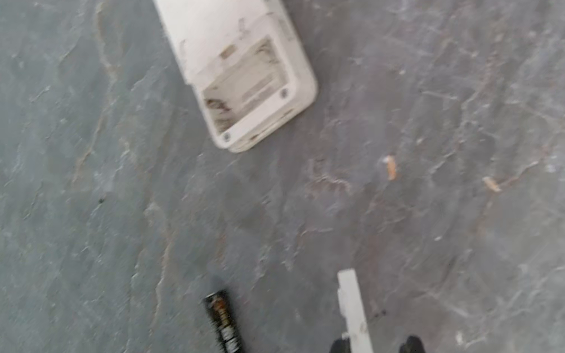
> Of the point at <395, 111> and the point at <118, 9>, which one is farther from the camera?
That's the point at <118, 9>.
> what depth is the point at <313, 314> at
Give it in centimeters.
Roughly 17.7 cm from the viewpoint.
> I want to know how far the point at <319, 218> is from the camera. Give it in centimeters.
17.0 cm from the camera.
> I'm trying to tell which is farther from the camera, the point at <373, 172> or the point at <527, 263>.
My answer is the point at <373, 172>.
> Straight-line distance, the point at <313, 314> to the point at <373, 172> in centimeters?
That's roughly 6.9 cm.
> What's the distance to the point at <394, 342> from the camera position in centimeters?
It's roughly 15.2 cm from the lens.
